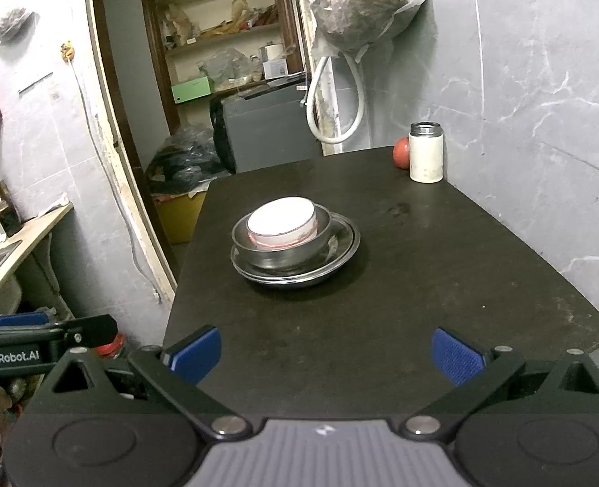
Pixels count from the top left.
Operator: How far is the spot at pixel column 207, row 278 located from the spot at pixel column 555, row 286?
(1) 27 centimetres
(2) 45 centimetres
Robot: 2
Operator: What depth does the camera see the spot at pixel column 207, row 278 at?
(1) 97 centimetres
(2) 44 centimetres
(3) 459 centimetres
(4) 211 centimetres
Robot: 2
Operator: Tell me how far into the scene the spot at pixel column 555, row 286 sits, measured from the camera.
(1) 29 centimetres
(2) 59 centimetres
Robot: 1
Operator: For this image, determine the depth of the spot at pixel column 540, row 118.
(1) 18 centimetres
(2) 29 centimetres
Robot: 2
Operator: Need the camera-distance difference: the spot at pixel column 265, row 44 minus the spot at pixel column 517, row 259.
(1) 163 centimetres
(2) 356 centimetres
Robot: 1
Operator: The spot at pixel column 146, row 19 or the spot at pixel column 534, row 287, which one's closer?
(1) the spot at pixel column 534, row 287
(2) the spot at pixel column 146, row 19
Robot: 1
